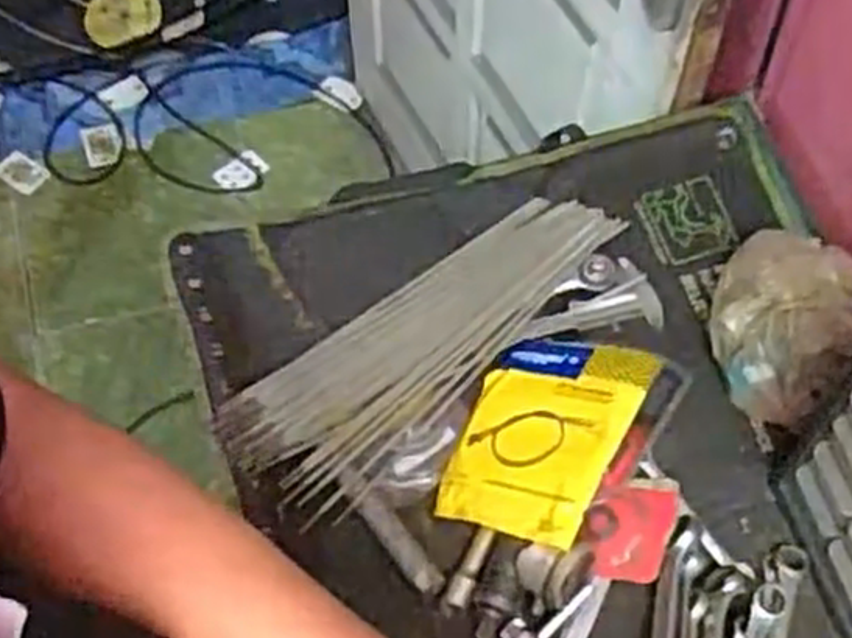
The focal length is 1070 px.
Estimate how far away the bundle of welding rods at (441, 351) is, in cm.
82.6
